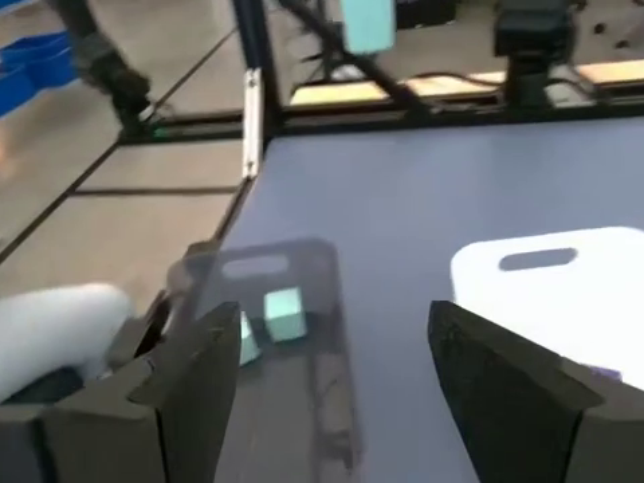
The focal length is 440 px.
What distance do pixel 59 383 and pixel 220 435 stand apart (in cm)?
78.5

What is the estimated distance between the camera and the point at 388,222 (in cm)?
48.0

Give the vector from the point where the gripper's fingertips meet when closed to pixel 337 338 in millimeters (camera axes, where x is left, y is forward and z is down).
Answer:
(-10, 260, 63)

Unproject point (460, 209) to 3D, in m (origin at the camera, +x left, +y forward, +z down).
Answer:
(-0.149, 0.480, -0.034)

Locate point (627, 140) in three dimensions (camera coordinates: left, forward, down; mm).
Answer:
(-361, 538, -120)

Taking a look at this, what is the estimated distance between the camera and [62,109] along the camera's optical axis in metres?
3.455

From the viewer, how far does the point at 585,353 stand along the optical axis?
12.89 inches

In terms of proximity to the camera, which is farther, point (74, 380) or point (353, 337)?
point (74, 380)

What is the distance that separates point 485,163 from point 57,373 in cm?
74.8

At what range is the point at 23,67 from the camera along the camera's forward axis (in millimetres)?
2897

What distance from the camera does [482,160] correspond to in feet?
1.792

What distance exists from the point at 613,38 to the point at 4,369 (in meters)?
3.502

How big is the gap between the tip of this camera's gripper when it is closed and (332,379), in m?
0.248

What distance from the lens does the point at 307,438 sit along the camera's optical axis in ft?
1.006

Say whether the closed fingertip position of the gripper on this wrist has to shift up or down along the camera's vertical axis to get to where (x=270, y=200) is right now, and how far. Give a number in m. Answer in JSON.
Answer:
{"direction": "up", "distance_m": 0.070}

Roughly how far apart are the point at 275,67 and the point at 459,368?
58.6 centimetres

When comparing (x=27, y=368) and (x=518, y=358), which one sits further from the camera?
(x=27, y=368)

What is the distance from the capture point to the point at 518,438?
7.3 cm

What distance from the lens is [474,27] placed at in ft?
10.683

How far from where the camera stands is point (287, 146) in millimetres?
645

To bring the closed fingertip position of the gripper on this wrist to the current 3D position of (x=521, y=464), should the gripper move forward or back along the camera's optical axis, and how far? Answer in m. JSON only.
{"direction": "back", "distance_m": 0.037}

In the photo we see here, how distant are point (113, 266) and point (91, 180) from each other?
912 mm

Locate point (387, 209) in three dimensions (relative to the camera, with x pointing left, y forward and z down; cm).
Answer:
(-7.2, 49.7, -3.5)

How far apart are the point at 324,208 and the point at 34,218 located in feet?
7.614

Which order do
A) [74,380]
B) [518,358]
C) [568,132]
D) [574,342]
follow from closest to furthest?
[518,358] < [574,342] < [568,132] < [74,380]

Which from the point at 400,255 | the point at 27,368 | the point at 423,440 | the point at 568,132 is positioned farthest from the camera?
the point at 27,368

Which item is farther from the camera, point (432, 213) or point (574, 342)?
point (432, 213)
